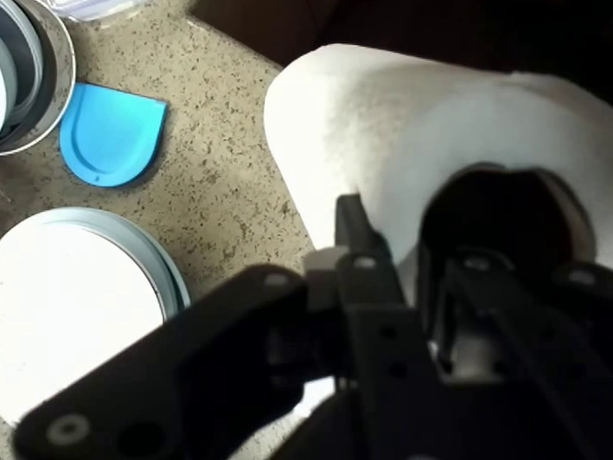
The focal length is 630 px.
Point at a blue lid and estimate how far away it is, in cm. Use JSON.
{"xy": [113, 121], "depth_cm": 67.2}
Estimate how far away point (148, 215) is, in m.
0.665
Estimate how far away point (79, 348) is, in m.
0.533
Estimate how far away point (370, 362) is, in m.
0.091
